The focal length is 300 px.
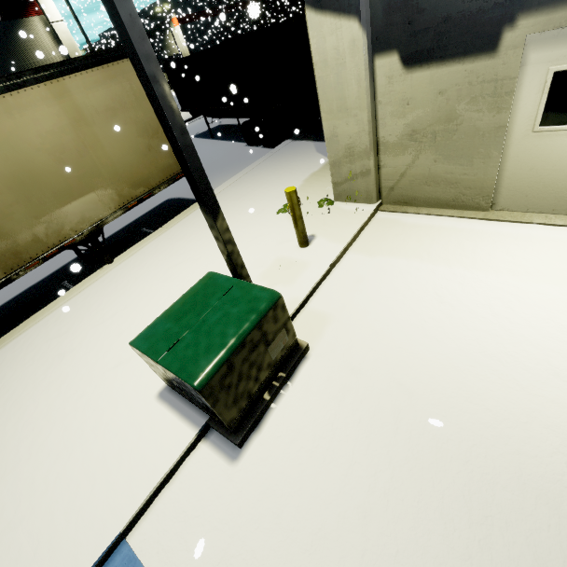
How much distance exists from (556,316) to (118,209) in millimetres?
8142

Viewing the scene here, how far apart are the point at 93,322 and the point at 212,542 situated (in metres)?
4.45

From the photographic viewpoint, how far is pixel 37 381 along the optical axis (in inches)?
189

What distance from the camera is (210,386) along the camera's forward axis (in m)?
2.83

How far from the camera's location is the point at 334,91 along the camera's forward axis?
5285 millimetres

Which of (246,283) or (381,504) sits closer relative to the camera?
(381,504)

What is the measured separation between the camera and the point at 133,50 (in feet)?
8.83

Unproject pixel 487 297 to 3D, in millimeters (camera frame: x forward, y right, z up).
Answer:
(4001, 2740, -196)

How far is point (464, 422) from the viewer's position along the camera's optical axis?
296cm

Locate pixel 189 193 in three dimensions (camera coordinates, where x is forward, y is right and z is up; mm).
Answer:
(10572, -3308, 3174)

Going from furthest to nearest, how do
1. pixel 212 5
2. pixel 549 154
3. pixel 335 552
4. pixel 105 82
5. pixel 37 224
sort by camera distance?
pixel 212 5 → pixel 105 82 → pixel 37 224 → pixel 549 154 → pixel 335 552

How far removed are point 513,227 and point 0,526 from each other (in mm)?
7900

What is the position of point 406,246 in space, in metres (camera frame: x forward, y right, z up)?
(5.23, 2.15, 0.64)

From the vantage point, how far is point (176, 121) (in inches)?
122

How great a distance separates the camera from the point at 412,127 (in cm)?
513

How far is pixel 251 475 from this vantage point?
3.09 meters

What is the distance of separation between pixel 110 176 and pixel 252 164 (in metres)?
4.83

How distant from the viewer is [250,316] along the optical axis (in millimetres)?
3245

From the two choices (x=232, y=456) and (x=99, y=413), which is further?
(x=99, y=413)

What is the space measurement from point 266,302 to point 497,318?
2914 mm

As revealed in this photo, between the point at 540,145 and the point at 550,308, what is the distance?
98.5 inches

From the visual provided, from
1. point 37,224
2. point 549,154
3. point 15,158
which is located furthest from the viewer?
point 37,224
